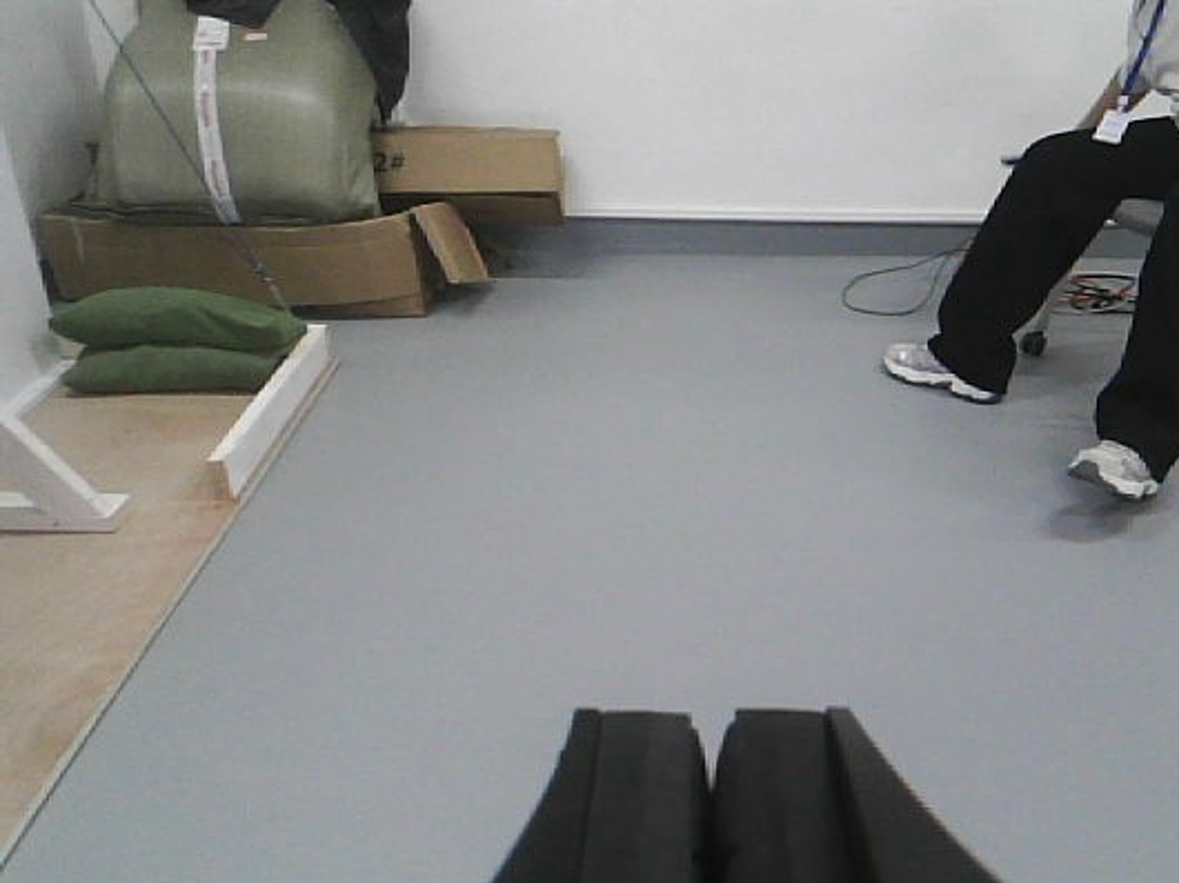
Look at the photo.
Operator: the green cushion at pixel (145, 312) how wide
Robot: 0.12 m
Operator: Need depth of the cardboard box at pixel (501, 172) from the camera.
Robot: 2.90 m
Operator: What's the length of the vector from the cardboard box at pixel (501, 172) to the green cushion at pixel (145, 312)?
Robot: 0.99 m
